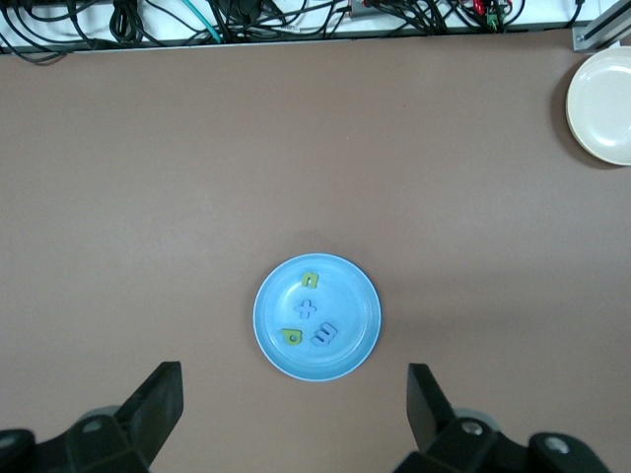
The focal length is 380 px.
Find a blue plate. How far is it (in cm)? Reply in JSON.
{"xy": [316, 305], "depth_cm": 61.5}
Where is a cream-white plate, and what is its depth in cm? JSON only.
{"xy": [598, 94], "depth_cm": 65.1}
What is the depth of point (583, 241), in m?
0.643
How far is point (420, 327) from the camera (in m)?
0.625
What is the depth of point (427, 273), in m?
0.630
